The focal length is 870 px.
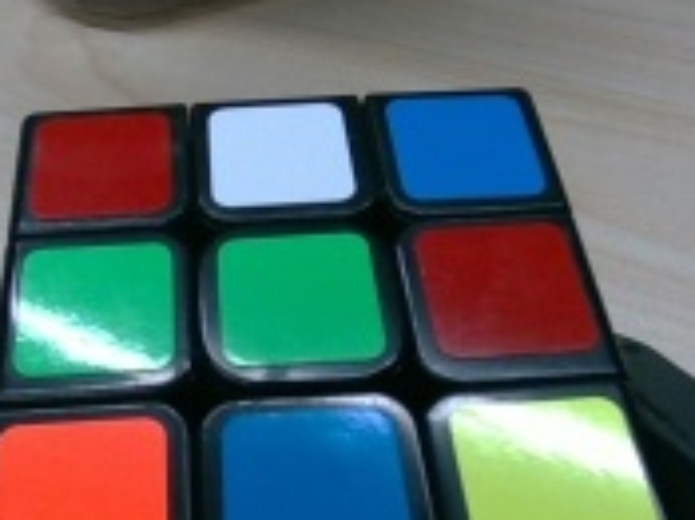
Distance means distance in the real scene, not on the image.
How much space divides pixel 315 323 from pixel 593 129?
0.417 feet

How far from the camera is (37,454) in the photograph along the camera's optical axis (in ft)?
0.199

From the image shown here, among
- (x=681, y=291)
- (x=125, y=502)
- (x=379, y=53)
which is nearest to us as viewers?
(x=125, y=502)

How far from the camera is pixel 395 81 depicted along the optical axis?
0.188 meters

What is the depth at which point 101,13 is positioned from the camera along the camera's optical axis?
0.637 feet

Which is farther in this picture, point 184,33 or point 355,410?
point 184,33

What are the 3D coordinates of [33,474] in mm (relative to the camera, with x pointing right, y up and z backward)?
(-23, -16, -60)

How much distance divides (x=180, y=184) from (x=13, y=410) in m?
0.025

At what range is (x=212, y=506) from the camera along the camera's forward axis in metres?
0.060

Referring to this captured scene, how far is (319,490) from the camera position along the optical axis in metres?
0.061

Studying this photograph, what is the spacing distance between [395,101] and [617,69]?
122 mm

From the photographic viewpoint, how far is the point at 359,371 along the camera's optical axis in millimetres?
67

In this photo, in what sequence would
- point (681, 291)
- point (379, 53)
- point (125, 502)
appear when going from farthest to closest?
point (379, 53) > point (681, 291) > point (125, 502)

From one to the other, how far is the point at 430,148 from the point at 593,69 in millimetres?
123

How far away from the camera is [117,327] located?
0.223 ft

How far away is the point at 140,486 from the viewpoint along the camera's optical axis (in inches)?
2.37

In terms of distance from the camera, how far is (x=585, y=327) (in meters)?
0.072

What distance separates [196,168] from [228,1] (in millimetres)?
133

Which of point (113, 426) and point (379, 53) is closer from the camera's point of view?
point (113, 426)

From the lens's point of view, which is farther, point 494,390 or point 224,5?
point 224,5

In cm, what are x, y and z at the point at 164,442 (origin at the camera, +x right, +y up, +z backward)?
(-1.4, -1.4, -6.2)

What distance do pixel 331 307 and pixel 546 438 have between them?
1.9cm

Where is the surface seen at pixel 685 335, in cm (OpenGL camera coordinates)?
(5.5, -1.3, -15.3)
